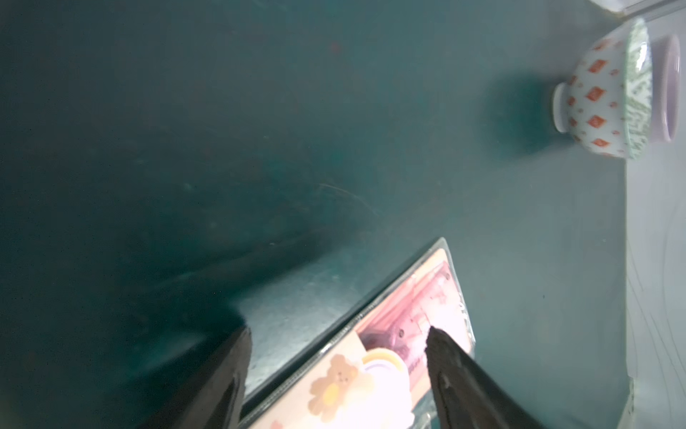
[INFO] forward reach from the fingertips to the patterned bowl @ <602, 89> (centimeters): 16.0
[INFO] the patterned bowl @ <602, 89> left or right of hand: right
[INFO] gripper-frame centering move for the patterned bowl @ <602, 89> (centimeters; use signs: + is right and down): (22.2, -8.1)
